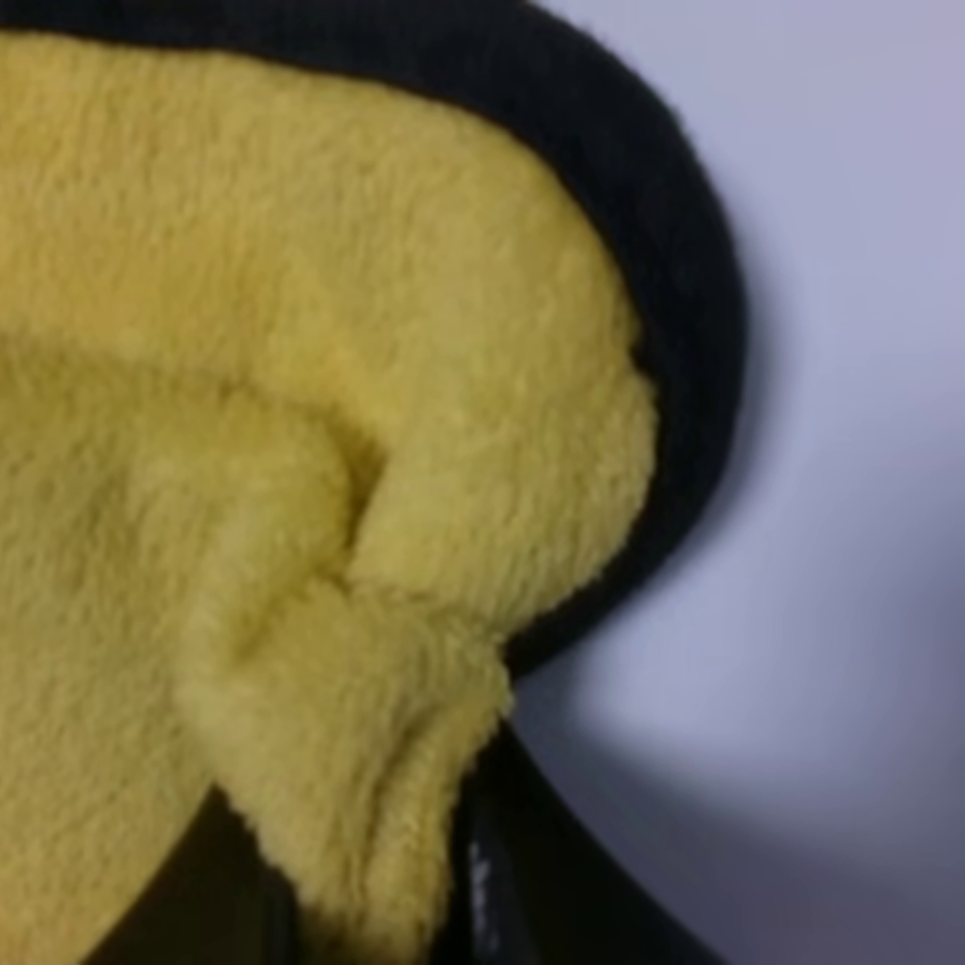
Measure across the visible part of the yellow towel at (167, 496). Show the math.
Actual size: about 6.9 cm
Endpoints: (167, 53), (167, 849)
Apparent size = 849 - 53 = 796 px
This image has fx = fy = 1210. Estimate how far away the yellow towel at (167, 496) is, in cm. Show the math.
Depth = focal length * actual size / apparent size = 1210 * 6.9 / 796 = 10.5 cm
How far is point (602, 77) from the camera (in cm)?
10.6
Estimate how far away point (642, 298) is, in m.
0.11
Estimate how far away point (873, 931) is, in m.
0.12
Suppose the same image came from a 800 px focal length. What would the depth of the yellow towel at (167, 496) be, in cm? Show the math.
Depth = focal length * actual size / apparent size = 800 * 6.9 / 796 = 6.9 cm
